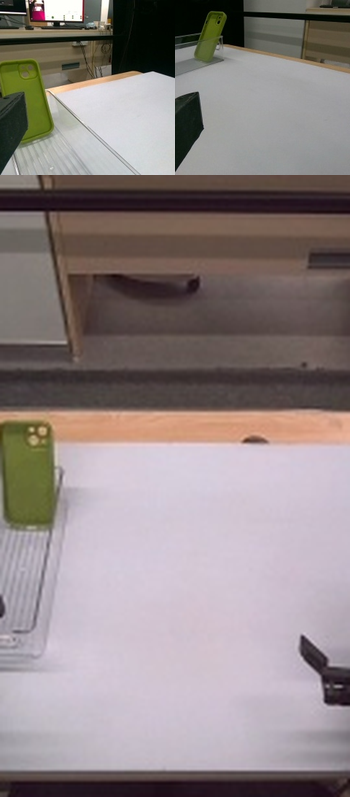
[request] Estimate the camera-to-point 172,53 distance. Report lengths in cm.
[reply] About 127.6 cm.
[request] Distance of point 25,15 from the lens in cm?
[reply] Close to 164.6 cm.
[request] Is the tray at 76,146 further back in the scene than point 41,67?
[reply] no
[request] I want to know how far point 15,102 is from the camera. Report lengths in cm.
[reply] About 7.7 cm.
